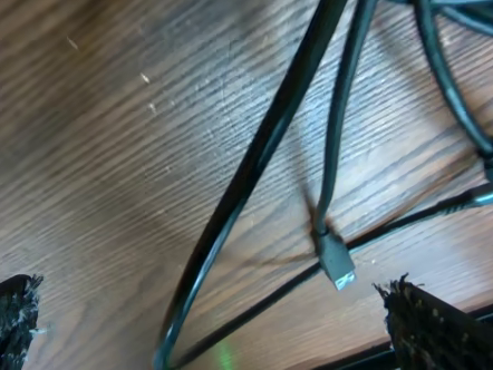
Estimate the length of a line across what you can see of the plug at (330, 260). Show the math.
Physical size ≈ 1.4 cm
Edge pixels: (321, 264), (348, 253)
Size in pixels = √((348 - 321)² + (264 - 253)²) = 29 px
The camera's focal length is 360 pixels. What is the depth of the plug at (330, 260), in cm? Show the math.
Distance from the camera = focal length · physical size / size in pixels = 360 · 1.4 / 29 = 17.4 cm
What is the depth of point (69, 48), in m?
0.104
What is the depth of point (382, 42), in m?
0.114
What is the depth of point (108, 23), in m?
0.101
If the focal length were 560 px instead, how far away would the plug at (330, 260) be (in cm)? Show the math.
Distance from the camera = focal length · physical size / size in pixels = 560 · 1.4 / 29 = 27.0 cm
